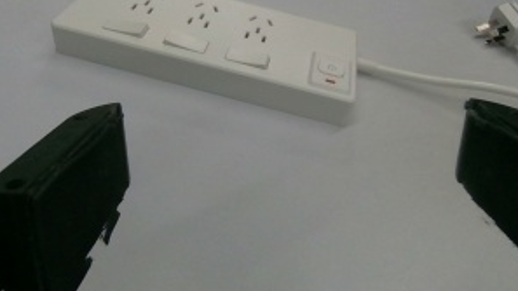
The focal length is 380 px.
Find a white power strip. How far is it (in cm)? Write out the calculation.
Pixel: (220, 46)
Opposite edges: (71, 7), (355, 80)
Size in the image = √((355 - 71)² + (80 - 7)²) = 293 px
Real size ≈ 21.0 cm
Distance = focal length × real size / size in the image = 380 × 21.0 / 293 = 27.2 cm
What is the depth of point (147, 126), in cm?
23.9
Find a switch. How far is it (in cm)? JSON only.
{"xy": [180, 39], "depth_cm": 26.3}
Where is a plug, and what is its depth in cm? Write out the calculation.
Pixel: (508, 27)
Opposite edges: (492, 14), (516, 38)
Size in the image = √((516 - 492)² + (38 - 14)²) = 34 px
Real size ≈ 3.4 cm
Distance = focal length × real size / size in the image = 380 × 3.4 / 34 = 38.0 cm
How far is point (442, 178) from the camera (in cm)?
24.4
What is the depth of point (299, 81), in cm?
25.3
